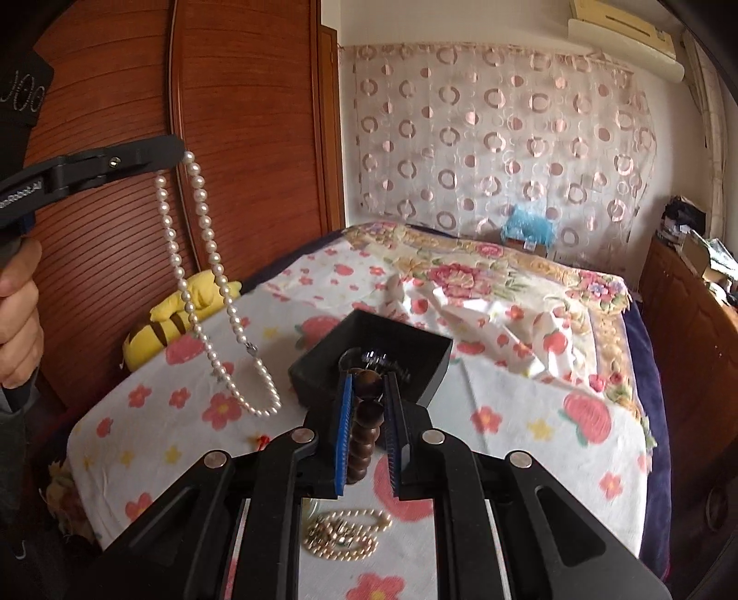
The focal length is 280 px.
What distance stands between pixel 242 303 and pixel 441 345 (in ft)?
1.159

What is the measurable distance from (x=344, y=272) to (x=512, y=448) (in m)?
0.891

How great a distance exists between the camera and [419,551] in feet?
0.539

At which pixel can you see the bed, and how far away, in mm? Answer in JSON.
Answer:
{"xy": [530, 415], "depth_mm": 263}

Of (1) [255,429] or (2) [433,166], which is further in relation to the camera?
(2) [433,166]

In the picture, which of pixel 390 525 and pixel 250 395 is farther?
pixel 250 395

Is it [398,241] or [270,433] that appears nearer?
[270,433]

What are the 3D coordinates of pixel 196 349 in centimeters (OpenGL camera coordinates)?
(-26.1, -5.8, -37.5)

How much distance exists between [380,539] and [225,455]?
0.190m

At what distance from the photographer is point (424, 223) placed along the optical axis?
81.73 inches

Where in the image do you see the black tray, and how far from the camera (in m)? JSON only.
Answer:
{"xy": [318, 364], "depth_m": 0.307}

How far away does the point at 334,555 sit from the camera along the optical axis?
0.529 ft

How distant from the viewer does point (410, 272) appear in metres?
1.111

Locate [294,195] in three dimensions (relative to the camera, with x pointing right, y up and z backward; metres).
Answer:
(-0.320, 0.505, -1.144)

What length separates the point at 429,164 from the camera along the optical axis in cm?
180.2

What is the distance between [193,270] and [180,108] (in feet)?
1.831

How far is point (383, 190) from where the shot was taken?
2.094 meters

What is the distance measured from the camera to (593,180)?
1239 mm

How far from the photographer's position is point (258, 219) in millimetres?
1014
